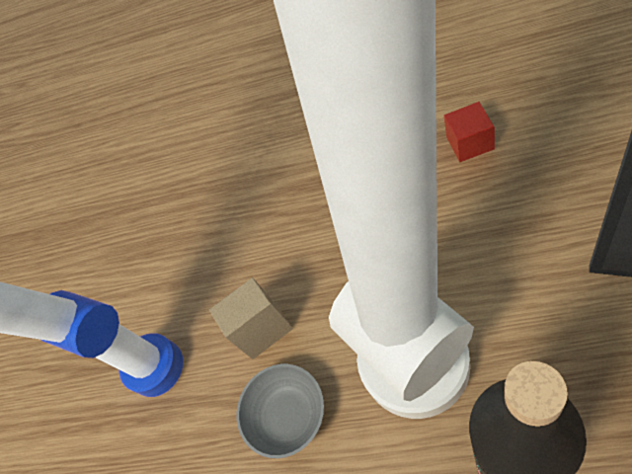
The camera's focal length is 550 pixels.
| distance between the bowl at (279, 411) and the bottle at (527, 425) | 14.7 inches |
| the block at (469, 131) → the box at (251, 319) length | 14.0 inches |
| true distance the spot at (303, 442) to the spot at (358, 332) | 6.7 inches |
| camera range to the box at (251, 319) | 23.8 inches |
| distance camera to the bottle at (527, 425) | 11.7 inches |
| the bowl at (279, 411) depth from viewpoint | 24.5 inches |
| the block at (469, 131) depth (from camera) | 27.0 inches |
